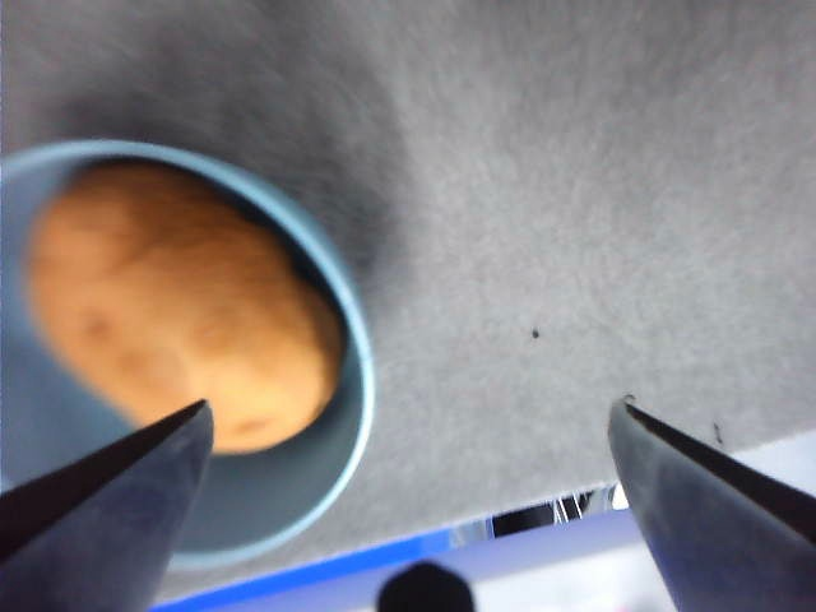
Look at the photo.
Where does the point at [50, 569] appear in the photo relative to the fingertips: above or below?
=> Below.
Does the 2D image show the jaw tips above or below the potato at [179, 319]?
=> Below.
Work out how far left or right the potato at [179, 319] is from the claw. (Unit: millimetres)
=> 57 millimetres left.
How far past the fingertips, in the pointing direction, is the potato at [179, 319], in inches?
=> 0.5 inches.
